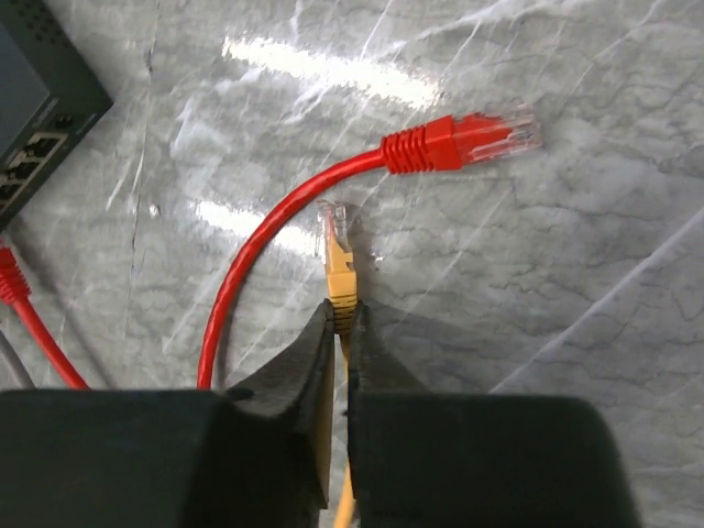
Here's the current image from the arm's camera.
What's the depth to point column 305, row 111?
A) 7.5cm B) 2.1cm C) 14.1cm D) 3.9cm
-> C
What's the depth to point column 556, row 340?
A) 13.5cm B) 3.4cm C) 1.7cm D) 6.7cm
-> A
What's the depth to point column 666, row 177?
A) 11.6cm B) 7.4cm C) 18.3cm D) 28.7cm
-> A
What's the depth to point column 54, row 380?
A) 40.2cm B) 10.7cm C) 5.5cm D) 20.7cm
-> D
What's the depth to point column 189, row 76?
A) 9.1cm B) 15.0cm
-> B
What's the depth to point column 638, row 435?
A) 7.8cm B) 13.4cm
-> B
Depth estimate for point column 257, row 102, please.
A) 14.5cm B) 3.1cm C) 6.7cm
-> A
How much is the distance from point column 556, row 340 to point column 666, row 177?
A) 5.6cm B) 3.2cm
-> A
